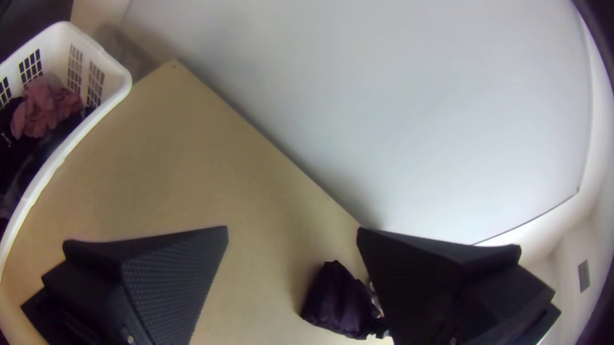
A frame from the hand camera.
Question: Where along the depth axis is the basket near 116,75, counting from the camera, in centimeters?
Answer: 32.9 centimeters, roughly.

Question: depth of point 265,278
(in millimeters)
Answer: Point 265,278 sits about 428 millimeters away.

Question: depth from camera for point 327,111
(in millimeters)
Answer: Roughly 614 millimeters.

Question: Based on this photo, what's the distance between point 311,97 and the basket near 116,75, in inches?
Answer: 20.2 inches

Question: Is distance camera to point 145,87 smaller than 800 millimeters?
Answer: yes

